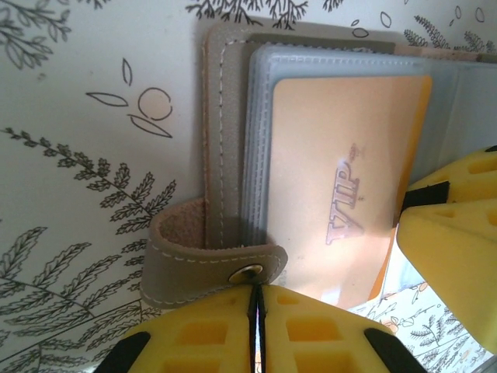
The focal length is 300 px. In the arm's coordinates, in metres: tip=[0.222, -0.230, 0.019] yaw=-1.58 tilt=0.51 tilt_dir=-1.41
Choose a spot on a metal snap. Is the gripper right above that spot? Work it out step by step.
Metal snap: pixel (249, 272)
Spot straight below the gripper: (246, 284)
Gap right in the picture ≈ -0.005 m
Gap up in the picture ≈ 0.014 m
Picture right, in the arm's axes = (cos(yaw), sin(yaw)) = (cos(-1.58), sin(-1.58)) = (-0.009, -1.000)
Picture up, in the arm's axes = (-sin(yaw), cos(yaw)) = (1.000, -0.009)
Move = gap right × picture right + gap up × picture up = -0.005 × (-0.009, -1.000) + 0.014 × (1.000, -0.009) = (0.014, 0.005) m
Target = tip + move = (0.222, -0.230) + (0.014, 0.005) = (0.236, -0.225) m
Length of the move = √(0.014² + 0.005²) = 0.015 m
Lined up (within 0.02 m)? 0.015 < 0.02, so yes
